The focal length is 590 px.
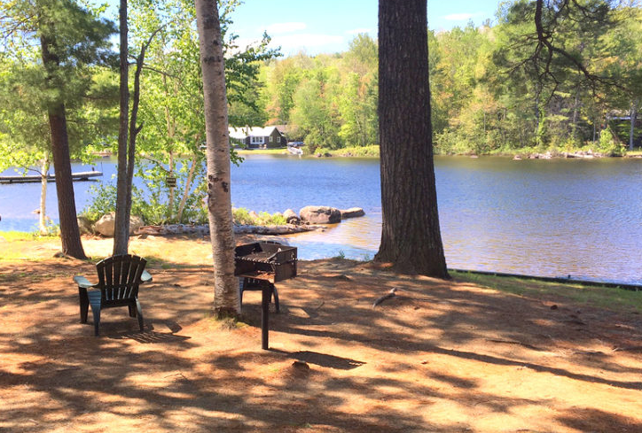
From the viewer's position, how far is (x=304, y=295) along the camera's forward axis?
6850 mm

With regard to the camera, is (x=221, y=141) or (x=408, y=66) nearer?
(x=221, y=141)

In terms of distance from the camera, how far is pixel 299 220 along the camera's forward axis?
2328 centimetres

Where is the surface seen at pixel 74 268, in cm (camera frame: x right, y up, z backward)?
(-437, -93, -1012)

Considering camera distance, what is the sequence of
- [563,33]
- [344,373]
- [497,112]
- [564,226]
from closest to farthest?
1. [344,373]
2. [563,33]
3. [564,226]
4. [497,112]

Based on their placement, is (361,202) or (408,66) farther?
(361,202)

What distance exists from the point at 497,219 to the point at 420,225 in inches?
604

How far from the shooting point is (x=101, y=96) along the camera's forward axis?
11285mm

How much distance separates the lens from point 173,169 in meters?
18.5

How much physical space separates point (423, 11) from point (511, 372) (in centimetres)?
556

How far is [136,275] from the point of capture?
18.8ft

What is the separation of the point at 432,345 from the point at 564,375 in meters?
1.13

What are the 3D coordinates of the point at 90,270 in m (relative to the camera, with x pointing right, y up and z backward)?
(-4.04, -0.95, -10.03)

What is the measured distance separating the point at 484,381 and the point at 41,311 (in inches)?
182

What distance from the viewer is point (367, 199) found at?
31.2m

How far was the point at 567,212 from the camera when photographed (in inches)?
955

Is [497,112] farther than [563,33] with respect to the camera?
Yes

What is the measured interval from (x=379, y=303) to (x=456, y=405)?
8.70 ft

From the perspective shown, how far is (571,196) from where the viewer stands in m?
29.1

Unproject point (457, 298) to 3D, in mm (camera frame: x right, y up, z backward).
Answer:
(1593, -971, -7016)

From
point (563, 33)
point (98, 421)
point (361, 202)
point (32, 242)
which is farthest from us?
point (361, 202)

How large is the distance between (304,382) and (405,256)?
14.4 feet

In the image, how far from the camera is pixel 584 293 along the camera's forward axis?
8.54 m
